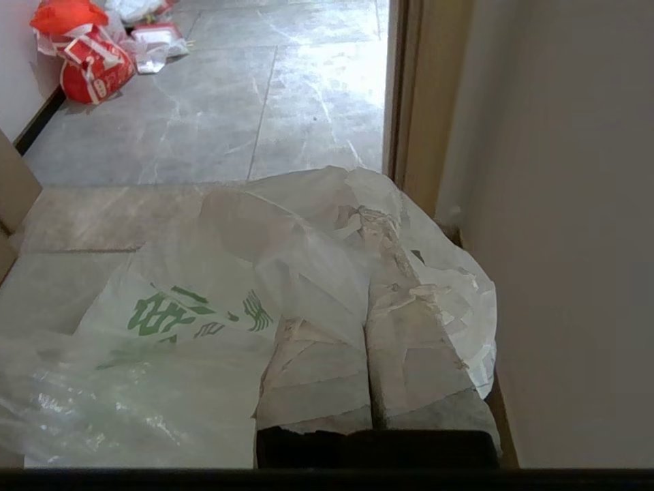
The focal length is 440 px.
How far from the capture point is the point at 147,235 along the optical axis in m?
1.132

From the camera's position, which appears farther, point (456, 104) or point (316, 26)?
point (316, 26)

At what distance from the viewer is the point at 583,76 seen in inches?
18.52

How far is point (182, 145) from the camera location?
4.484ft

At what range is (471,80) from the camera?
2.384ft

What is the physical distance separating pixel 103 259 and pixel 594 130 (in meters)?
1.047

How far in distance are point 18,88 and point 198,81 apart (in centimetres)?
58.2

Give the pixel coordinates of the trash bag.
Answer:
(174,326)

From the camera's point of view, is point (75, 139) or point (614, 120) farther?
point (75, 139)

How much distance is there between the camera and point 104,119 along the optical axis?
4.900ft

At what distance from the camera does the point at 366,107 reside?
4.759 ft

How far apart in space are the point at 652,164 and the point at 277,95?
1318 mm

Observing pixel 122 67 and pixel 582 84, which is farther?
pixel 122 67

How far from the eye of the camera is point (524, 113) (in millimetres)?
620

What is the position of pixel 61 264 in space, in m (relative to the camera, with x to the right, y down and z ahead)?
(-0.663, 0.047, 1.074)

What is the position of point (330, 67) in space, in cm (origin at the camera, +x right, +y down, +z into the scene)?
(1.0, -66.0, 164.0)

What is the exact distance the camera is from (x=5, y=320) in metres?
0.972

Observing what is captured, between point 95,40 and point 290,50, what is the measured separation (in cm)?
70.2
